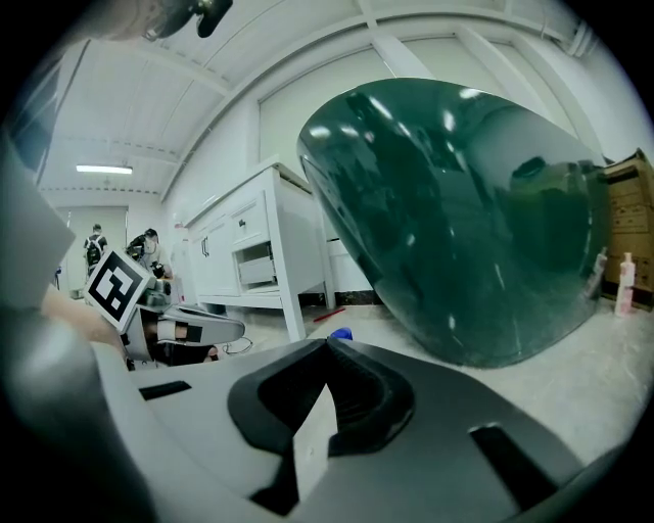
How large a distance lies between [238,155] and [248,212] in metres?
1.274

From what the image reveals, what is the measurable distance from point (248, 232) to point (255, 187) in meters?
0.200

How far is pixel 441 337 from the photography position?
29.9cm

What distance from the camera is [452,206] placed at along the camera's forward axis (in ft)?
0.677

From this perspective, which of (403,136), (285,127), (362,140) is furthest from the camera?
(285,127)

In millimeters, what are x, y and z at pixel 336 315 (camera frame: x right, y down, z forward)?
(49, 300, 832)

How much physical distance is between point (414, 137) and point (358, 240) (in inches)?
9.49

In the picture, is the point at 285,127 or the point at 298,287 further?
the point at 285,127

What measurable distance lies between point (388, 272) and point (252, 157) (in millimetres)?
1726

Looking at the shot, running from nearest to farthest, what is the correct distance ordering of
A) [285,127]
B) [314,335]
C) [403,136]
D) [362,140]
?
[403,136], [362,140], [314,335], [285,127]

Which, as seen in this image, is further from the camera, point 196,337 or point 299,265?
point 299,265

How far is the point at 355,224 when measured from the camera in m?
0.346

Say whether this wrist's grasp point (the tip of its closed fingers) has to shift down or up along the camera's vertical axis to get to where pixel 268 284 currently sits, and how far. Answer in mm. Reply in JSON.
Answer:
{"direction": "down", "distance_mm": 53}

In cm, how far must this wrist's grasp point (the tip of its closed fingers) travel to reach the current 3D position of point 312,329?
64.8

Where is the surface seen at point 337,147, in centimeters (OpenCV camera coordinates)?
(2.0, -23.6, 27.8)

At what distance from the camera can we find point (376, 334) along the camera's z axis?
551 mm

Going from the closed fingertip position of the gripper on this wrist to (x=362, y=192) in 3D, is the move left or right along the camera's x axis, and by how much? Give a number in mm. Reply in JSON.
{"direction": "right", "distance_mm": 76}

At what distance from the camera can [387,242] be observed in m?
0.308

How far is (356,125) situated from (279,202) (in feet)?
1.427

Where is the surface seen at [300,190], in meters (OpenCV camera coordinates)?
(-0.151, -0.398, 0.816)

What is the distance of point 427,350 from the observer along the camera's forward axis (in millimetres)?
377

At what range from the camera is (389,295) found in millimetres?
381

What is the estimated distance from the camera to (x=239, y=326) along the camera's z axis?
0.165m

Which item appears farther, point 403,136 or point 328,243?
point 328,243

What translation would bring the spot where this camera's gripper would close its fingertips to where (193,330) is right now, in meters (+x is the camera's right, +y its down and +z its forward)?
(-0.138, 0.022, 0.021)

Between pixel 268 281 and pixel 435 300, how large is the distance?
2.129ft

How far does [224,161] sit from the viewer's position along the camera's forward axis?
142.7 centimetres
